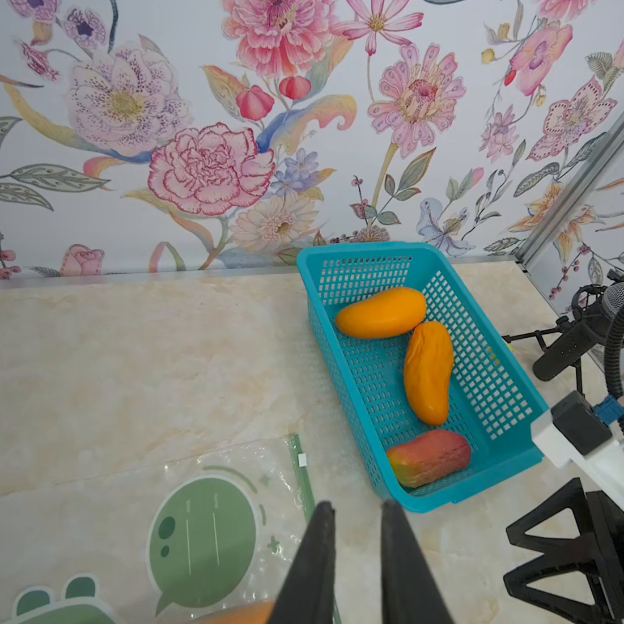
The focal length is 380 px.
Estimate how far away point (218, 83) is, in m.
0.430
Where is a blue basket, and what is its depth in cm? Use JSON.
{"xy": [495, 403], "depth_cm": 55.2}
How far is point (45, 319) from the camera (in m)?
0.462
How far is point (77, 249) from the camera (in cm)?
50.3
